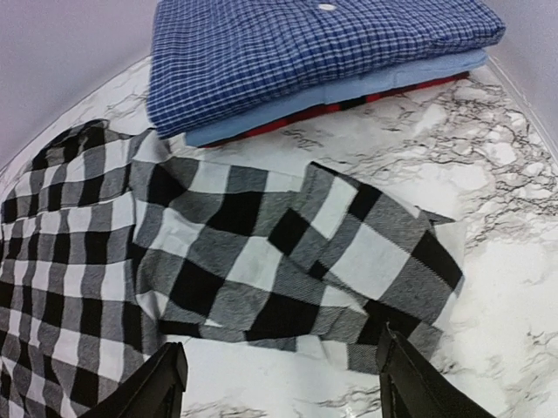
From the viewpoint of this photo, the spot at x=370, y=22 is 6.9 inches away.
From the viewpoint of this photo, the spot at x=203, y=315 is 8.9 inches away.
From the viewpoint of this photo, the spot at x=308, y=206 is 8.4 inches away.
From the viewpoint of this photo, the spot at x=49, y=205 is 13.7 inches away.
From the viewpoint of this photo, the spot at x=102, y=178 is 13.0 inches away.
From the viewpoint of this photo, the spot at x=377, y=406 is 6.6 inches away.
